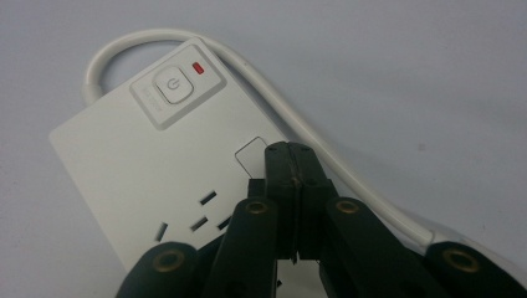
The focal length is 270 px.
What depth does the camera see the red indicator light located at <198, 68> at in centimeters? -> Close to 12.6 cm.
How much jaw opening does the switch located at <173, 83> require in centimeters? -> Somewhere near 1.2 cm.
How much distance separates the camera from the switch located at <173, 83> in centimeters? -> 12.4 cm or so.
